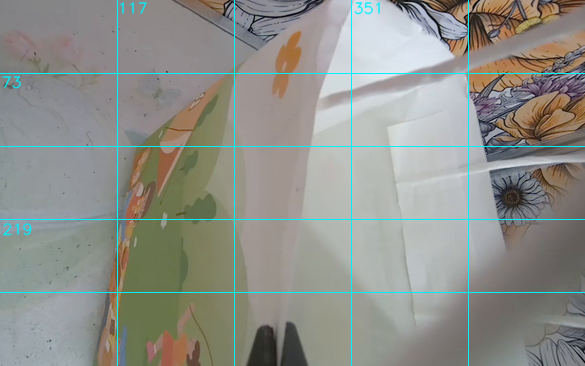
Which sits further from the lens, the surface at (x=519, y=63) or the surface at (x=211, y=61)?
the surface at (x=519, y=63)
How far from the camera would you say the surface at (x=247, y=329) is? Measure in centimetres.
10.3 centimetres
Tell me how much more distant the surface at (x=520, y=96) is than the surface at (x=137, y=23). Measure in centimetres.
22.7 centimetres
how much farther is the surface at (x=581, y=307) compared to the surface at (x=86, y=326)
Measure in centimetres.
36.4 centimetres
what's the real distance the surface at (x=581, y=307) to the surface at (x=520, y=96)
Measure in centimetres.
38.8 centimetres
